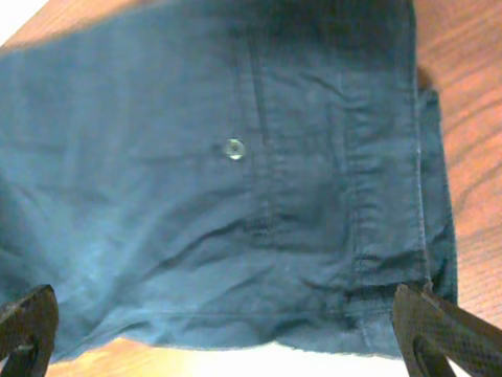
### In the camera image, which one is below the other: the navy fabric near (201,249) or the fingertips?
In the camera image, the fingertips are below the navy fabric near (201,249).

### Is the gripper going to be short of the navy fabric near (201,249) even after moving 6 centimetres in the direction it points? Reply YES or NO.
YES.

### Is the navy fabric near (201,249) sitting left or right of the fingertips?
Going by the photo, left.

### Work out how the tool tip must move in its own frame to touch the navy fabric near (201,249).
Move the gripper 1.7 centimetres to the left, 7.8 centimetres down and 14.1 centimetres forward.

